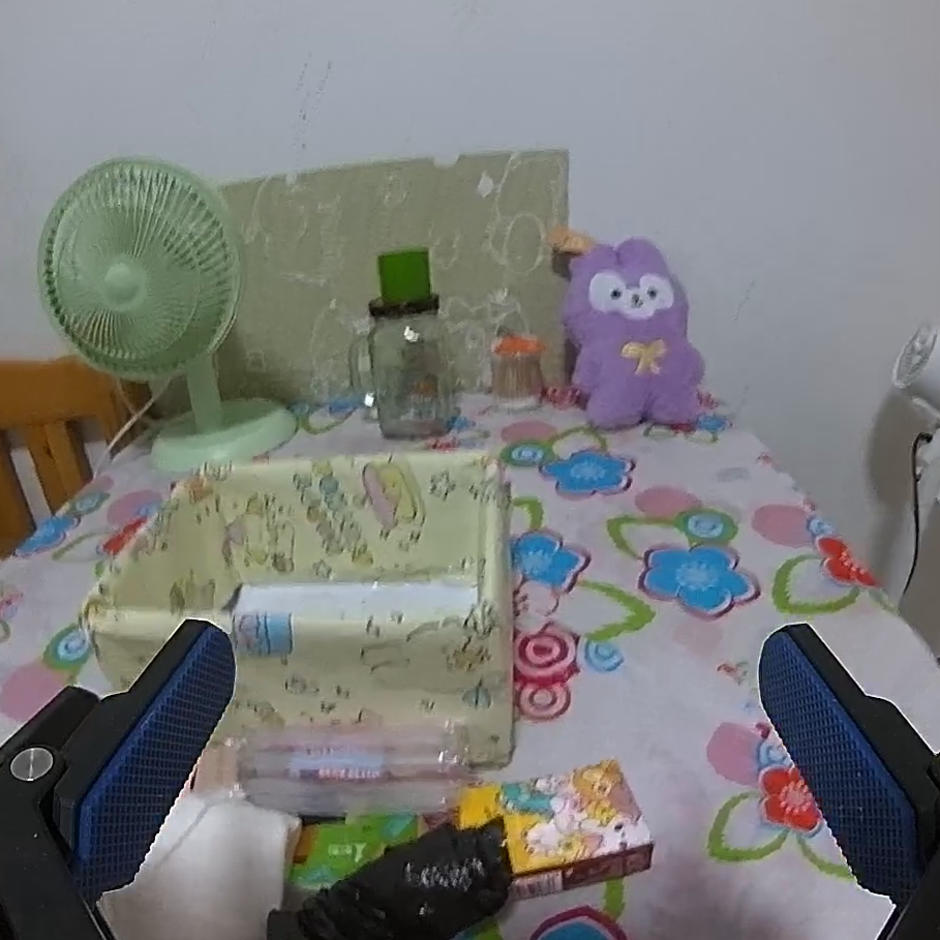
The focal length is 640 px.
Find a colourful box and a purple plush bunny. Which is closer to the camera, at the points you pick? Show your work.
Colourful box: pixel (563, 815), depth ≈ 22.2 cm
Purple plush bunny: pixel (635, 339), depth ≈ 62.1 cm
Comparison: 22.2 < 62.1
Answer: colourful box
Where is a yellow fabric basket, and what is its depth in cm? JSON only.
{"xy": [314, 649], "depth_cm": 24.1}
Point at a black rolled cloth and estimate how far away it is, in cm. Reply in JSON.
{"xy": [387, 918], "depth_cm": 16.9}
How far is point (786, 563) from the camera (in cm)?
40.3
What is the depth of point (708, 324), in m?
0.745
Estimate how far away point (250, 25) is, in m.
0.584
